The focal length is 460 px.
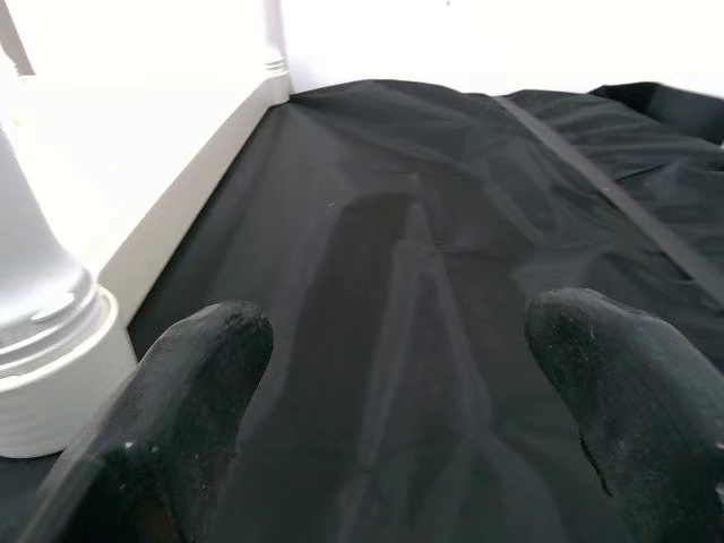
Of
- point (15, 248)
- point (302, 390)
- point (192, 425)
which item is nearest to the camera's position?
point (192, 425)

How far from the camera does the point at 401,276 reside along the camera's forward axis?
9.92 inches

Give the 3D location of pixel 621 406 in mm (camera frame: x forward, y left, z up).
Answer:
(70, -40, -22)

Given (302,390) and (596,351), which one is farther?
(302,390)

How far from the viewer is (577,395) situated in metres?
0.084

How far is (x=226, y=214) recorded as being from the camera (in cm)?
31.0

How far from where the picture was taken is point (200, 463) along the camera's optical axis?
69 mm

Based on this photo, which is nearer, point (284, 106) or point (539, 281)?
point (539, 281)

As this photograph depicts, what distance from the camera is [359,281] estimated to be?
0.248 metres

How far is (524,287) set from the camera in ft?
0.798

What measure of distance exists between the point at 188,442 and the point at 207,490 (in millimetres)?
13

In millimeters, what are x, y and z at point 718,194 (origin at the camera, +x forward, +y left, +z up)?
(300, -235, 47)

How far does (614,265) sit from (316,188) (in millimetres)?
206

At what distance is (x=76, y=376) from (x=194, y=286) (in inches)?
3.91

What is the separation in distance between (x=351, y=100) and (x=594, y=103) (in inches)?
10.83

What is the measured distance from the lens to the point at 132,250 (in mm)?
216

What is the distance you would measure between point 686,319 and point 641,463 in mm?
194

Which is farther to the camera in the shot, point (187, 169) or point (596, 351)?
point (187, 169)

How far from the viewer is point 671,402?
0.201 feet

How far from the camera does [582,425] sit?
3.26 inches

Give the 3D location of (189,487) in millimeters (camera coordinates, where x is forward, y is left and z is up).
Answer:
(65, 25, -32)

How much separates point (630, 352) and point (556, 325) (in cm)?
2.0

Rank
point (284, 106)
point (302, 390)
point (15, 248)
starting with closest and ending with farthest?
1. point (15, 248)
2. point (302, 390)
3. point (284, 106)
